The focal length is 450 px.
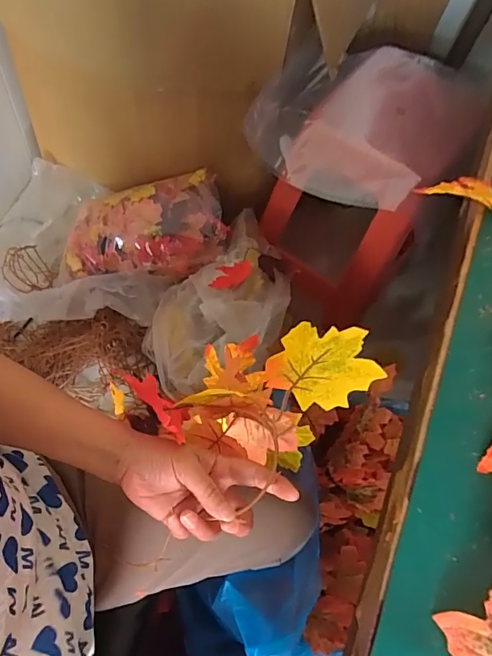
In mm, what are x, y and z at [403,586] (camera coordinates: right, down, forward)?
(109, 190, 322)

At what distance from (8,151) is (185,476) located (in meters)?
1.27

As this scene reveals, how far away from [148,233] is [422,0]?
80.5 centimetres

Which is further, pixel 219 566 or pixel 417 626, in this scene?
pixel 219 566

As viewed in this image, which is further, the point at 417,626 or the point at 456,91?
the point at 456,91

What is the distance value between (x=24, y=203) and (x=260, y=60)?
0.79 m

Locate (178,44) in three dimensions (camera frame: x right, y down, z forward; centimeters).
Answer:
(-14.6, -52.0, 92.0)

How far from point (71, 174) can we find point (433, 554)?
1.36 meters

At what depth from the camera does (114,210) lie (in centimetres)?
110.7

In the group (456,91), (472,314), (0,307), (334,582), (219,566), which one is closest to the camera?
(472,314)

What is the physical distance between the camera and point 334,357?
1.255ft

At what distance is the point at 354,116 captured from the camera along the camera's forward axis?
41.62 inches

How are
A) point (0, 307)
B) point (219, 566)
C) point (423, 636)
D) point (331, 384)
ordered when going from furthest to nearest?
point (0, 307) → point (219, 566) → point (331, 384) → point (423, 636)

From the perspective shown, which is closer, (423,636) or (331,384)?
(423,636)

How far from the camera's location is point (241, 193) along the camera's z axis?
3.737 ft

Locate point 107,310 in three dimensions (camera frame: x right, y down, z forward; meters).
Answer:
(-0.379, -0.037, 1.151)

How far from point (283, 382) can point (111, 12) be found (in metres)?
0.84

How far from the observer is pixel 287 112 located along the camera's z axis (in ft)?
3.30

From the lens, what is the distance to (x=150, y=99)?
1.07 metres

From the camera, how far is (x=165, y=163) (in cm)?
124.8

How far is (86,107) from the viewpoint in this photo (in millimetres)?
1166

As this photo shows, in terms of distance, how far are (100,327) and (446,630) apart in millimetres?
988

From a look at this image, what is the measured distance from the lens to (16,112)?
3.977ft
